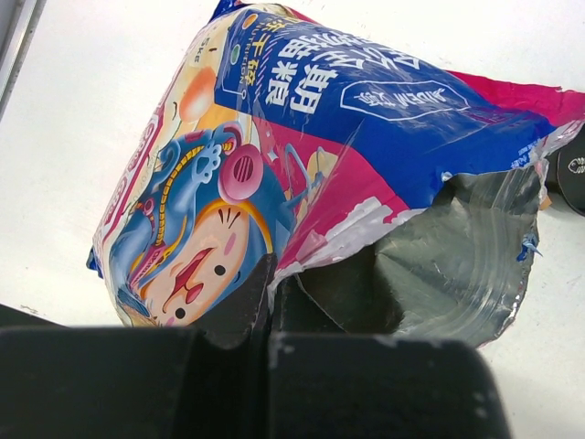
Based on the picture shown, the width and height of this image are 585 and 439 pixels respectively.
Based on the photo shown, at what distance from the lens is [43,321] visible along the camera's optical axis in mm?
408

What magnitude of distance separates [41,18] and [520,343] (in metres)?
0.692

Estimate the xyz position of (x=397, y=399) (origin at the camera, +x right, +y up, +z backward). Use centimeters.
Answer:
(0.9, -1.5, -3.0)

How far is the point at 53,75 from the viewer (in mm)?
378

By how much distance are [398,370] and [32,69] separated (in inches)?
18.84

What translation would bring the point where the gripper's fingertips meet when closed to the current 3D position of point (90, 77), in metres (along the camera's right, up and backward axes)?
(-0.210, 0.174, -0.233)

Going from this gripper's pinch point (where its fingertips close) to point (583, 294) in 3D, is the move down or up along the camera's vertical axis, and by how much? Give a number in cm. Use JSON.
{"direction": "down", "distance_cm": 8.0}

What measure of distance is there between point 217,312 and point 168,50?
15.13 inches

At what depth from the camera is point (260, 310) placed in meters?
0.089

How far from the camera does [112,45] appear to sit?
0.381m

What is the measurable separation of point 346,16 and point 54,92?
33.2cm

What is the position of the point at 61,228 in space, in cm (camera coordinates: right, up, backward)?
(-25.6, -0.5, -39.8)

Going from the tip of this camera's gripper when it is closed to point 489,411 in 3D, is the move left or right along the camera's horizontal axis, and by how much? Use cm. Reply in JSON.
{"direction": "right", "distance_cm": 2.1}

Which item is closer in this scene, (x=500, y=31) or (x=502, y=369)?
(x=500, y=31)

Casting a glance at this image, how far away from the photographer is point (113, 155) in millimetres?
395

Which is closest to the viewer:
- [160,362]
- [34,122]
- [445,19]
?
[160,362]

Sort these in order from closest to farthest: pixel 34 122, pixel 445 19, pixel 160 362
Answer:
pixel 160 362, pixel 34 122, pixel 445 19

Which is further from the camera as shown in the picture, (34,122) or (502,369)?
(502,369)

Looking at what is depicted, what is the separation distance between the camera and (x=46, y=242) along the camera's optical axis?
0.398 m

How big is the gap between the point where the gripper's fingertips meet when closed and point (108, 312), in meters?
0.348

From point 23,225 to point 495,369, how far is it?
61.2cm

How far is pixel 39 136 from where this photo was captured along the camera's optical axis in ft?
1.260

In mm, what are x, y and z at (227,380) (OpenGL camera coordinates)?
(-8, -21, -47)

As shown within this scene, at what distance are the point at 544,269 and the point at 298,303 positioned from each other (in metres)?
0.505

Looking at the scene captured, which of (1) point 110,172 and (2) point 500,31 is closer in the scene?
(1) point 110,172

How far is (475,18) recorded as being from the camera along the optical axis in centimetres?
42.2

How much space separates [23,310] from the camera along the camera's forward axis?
0.404 metres
